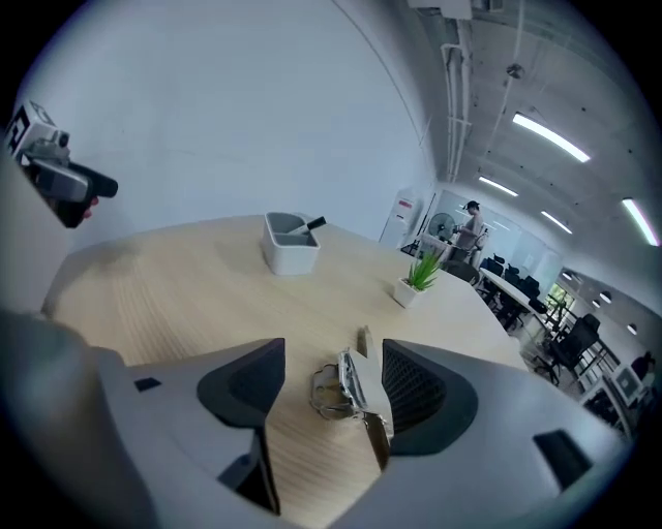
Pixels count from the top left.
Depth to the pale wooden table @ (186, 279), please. about 20.1 centimeters
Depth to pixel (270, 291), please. about 24.5 centimeters
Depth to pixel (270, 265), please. about 29.8 centimeters
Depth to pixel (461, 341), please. about 24.3 centimeters
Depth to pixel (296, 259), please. about 28.9 centimeters
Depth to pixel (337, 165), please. about 101.5 centimeters
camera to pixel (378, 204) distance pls about 180.5 centimeters
